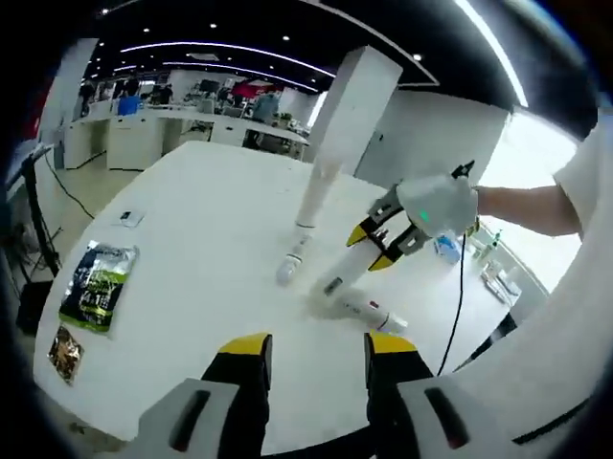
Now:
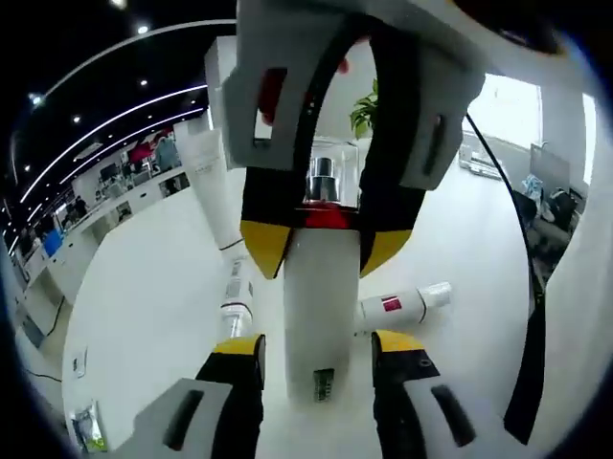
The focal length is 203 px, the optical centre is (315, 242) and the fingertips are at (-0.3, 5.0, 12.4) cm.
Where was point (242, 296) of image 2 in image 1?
[302, 257]
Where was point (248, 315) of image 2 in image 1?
[299, 268]
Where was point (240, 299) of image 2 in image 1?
[301, 257]
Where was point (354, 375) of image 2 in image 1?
[340, 329]
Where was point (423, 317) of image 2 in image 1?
[382, 326]
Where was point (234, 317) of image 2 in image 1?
[293, 264]
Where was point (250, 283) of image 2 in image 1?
[307, 253]
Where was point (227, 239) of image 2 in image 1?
[305, 222]
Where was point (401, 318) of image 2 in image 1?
[372, 316]
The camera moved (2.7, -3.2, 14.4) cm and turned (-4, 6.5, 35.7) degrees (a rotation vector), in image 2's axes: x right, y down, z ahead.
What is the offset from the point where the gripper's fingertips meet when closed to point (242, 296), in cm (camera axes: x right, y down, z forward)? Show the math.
In image 1: (302, 257)
Lens distortion: too large to triangulate
Depth by eye ≈ 18.9 cm
Right of the camera ≈ -7.3 cm
Down from the camera ≈ 5.4 cm
Offset = (right, down, depth) - fingertips = (-7.3, 5.4, 18.9) - (-0.3, 5.0, 12.4) = (-7.0, 0.4, 6.5) cm
Between the fingers? no
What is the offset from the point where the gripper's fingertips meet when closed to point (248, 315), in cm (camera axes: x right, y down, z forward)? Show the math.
In image 1: (299, 268)
Lens distortion: too large to triangulate
Depth by eye ≈ 18.3 cm
Right of the camera ≈ -6.6 cm
Down from the camera ≈ 7.1 cm
Offset = (right, down, depth) - fingertips = (-6.6, 7.1, 18.3) - (-0.3, 5.0, 12.4) = (-6.3, 2.1, 5.9) cm
Between the fingers? no
